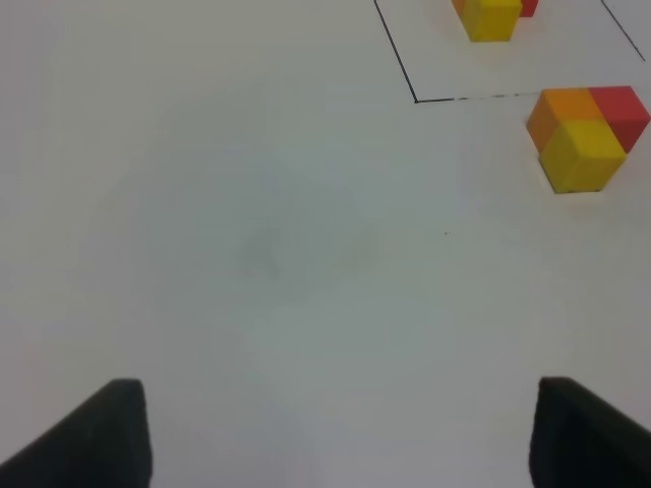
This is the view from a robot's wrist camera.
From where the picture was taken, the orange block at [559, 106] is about 49.3cm away.
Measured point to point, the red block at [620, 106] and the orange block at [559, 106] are 4.8cm apart.
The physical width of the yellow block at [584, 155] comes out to 6.3cm.
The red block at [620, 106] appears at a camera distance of 49.3cm.
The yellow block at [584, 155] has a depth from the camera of 45.6cm.
